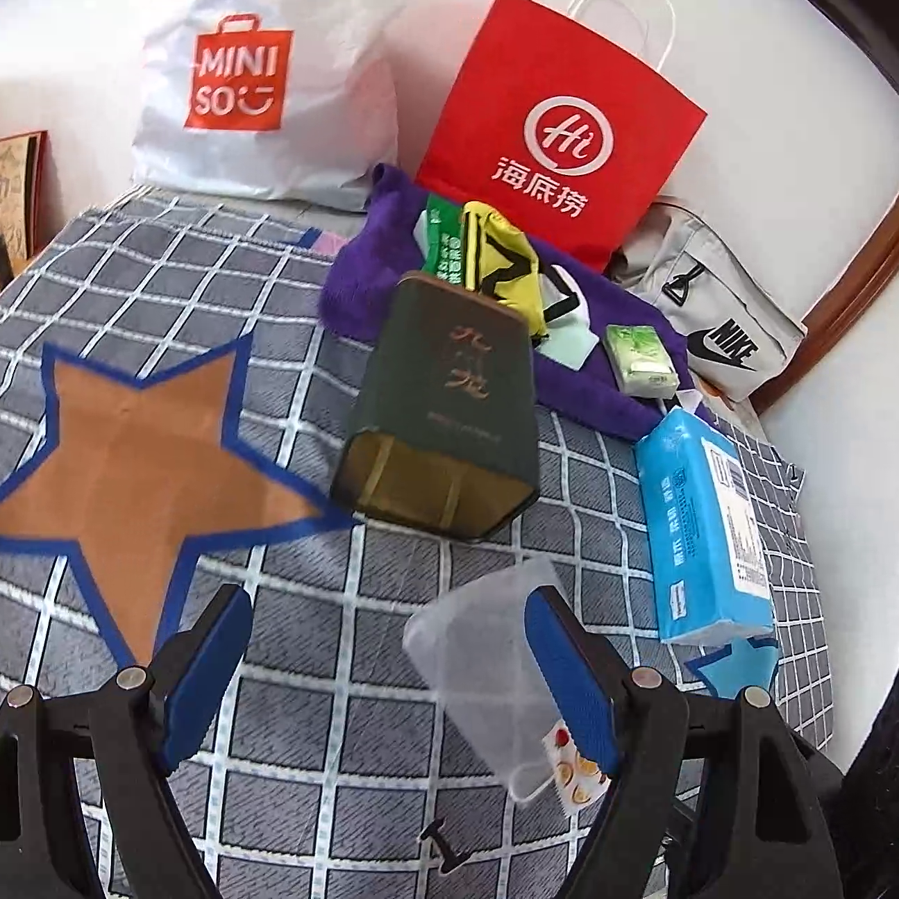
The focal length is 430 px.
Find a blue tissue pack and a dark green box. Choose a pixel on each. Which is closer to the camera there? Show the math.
Blue tissue pack: at (702, 525), depth: about 20.9 cm
Dark green box: at (445, 414), depth: about 16.3 cm
Comparison: 16.3 < 20.9
Closer to the camera: dark green box
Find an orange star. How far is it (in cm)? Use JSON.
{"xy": [139, 469], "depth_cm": 17.2}
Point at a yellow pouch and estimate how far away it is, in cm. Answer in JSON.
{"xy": [500, 268], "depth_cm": 27.7}
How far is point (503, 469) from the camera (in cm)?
16.0
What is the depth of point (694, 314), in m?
0.381
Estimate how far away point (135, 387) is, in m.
0.189
